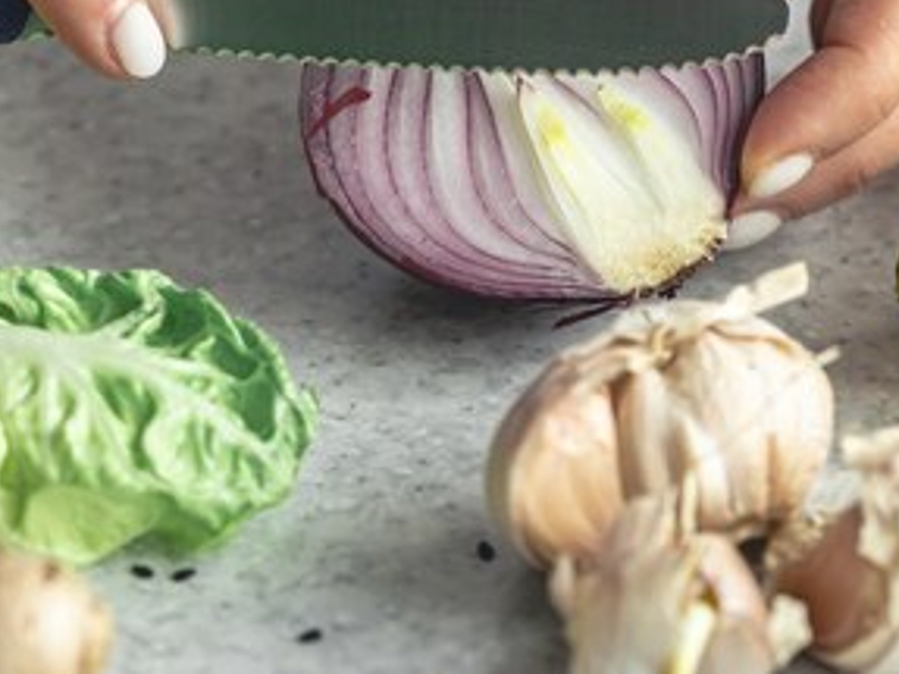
range the halved red onion @ 537,136 to the serrated knife blade @ 443,7 - 33 millimeters
camera depth of the halved red onion @ 537,136 - 742 millimeters
Euclidean distance the point at 847,280 to the point at 368,346 - 91 millimeters
depth at the serrated knife blade @ 443,7 - 725 millimeters
larger camera distance the point at 277,89 or the point at 794,409 - The point at 277,89
the point at 847,280 range from camera - 770 millimeters
